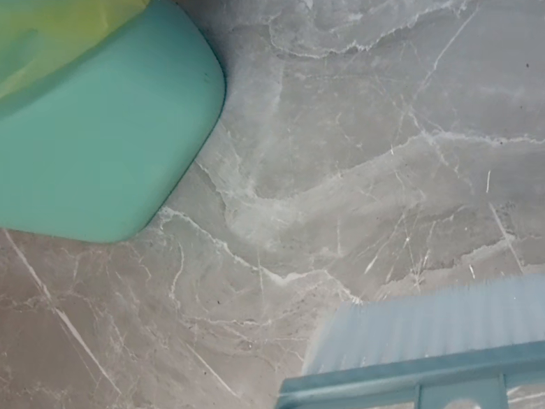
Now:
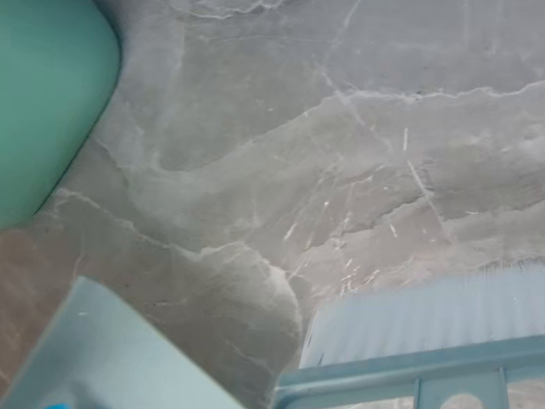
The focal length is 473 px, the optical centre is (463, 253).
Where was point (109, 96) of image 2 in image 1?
[213, 126]
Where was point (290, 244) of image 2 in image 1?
[370, 276]
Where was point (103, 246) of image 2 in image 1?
[199, 264]
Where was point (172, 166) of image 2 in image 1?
[266, 194]
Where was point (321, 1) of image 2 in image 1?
[411, 44]
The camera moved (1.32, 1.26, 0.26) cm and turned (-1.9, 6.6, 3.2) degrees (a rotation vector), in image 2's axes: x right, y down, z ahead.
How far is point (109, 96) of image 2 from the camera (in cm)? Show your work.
Match in image 1: (213, 126)
Lens distortion: small, but non-square pixels can throw off triangulation
Depth ~ 34.5 cm
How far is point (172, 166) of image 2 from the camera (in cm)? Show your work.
Match in image 1: (266, 194)
Lens distortion: small, but non-square pixels can throw off triangulation
Depth ~ 31.6 cm
